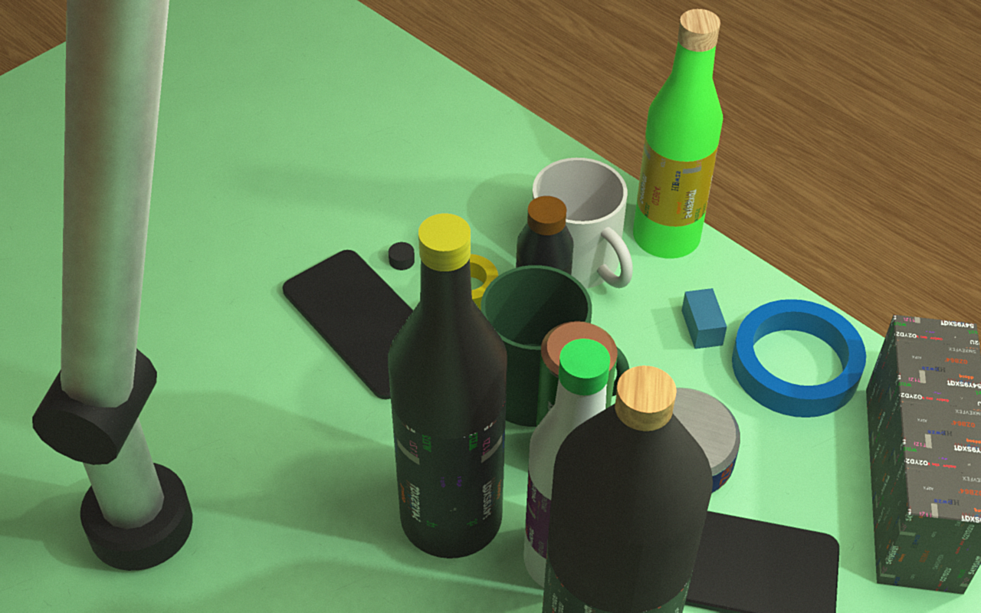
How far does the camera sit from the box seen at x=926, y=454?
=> 92.0 cm or so.
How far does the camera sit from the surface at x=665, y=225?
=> 113.6 cm or so.
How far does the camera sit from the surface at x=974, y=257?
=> 209.5 cm or so.
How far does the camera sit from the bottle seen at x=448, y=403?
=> 83.0 cm or so.
